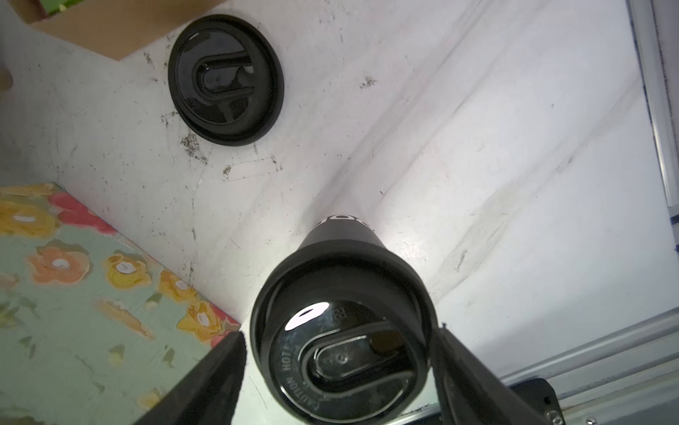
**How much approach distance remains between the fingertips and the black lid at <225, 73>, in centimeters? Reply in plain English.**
In the pointing direction, the distance still to close between the jaws and the black lid at <225, 73> is 13.9 cm.

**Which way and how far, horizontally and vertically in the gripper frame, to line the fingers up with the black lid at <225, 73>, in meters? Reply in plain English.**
To center the black lid at <225, 73> on the tool axis, the gripper moves 0.080 m left and 0.090 m up.

